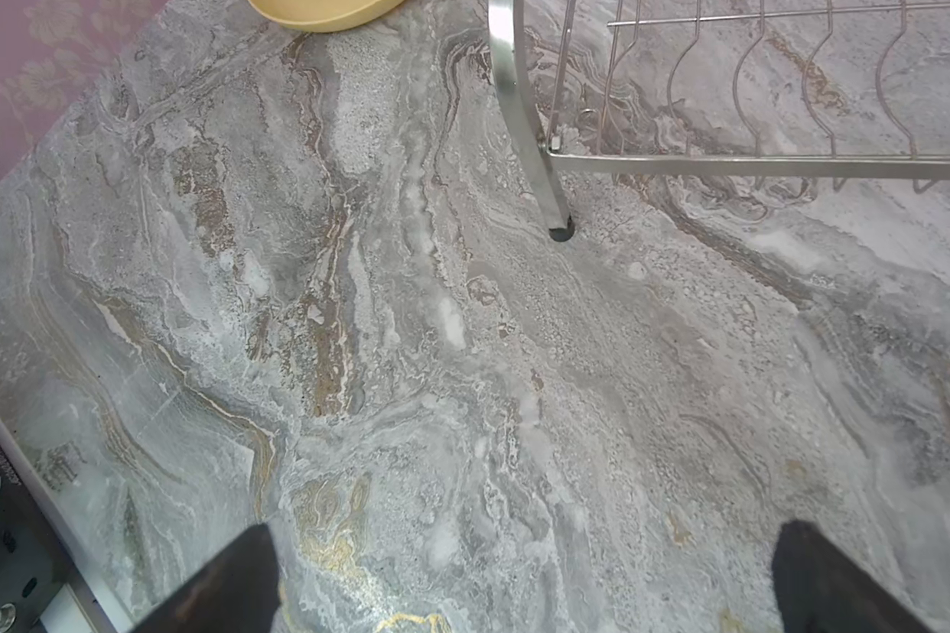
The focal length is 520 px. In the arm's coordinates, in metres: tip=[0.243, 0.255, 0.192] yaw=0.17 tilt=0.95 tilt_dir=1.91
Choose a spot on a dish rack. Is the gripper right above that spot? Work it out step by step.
Dish rack: at (508, 26)
Where the gripper would land: (602, 538)
Offset right in the image ≈ -0.013 m
Offset up in the image ≈ 0.179 m
Image right, in the arm's axes = (cos(yaw), sin(yaw)) = (cos(0.17), sin(0.17)) = (0.986, 0.169)
Image up, in the arm's axes = (-sin(yaw), cos(yaw)) = (-0.169, 0.986)
Move = offset right * image right + offset up * image up = -0.013 * (0.986, 0.169) + 0.179 * (-0.169, 0.986) = (-0.043, 0.174) m
Goal = tip + move = (0.243, 0.255) + (-0.043, 0.174) = (0.200, 0.429) m
Distance to move = sqrt((-0.043)^2 + 0.174^2) = 0.179 m
Lined up (within 0.02 m)? 0.179 >= 0.02, so no
